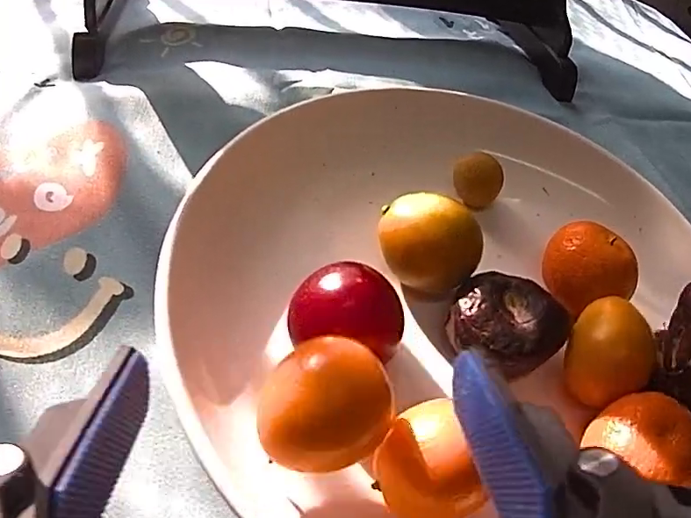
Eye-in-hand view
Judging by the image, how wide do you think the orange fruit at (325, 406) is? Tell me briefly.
About 4.0 centimetres, judging by the image.
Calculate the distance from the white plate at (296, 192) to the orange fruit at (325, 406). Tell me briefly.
Roughly 11.2 centimetres in a straight line.
